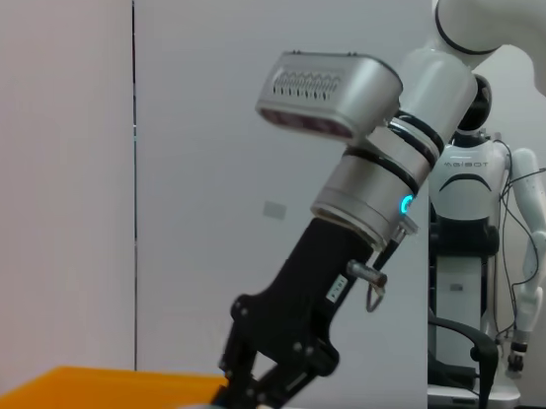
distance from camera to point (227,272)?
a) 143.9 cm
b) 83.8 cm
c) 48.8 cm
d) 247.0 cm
b
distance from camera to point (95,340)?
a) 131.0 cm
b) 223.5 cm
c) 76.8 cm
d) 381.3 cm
c
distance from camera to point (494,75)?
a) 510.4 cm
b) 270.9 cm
b
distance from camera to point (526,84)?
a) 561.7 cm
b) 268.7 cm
b
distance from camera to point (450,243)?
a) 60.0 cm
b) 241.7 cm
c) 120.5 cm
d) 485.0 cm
b
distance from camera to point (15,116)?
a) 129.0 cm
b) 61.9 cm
b
